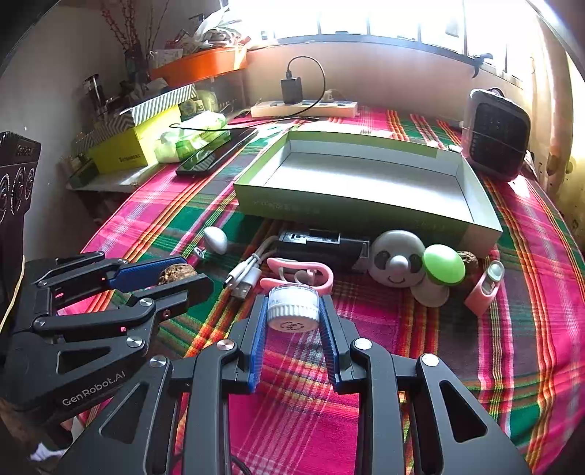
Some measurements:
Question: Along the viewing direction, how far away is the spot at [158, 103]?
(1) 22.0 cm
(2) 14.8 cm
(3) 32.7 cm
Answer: (3)

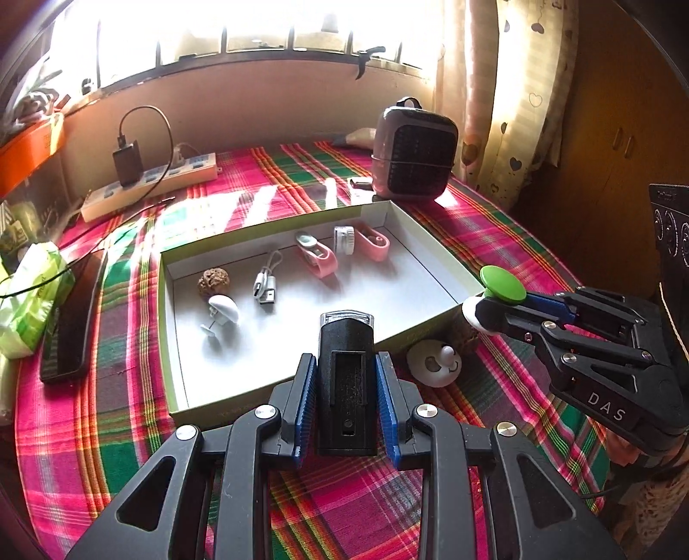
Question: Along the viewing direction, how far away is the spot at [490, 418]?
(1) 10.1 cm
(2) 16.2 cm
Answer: (2)

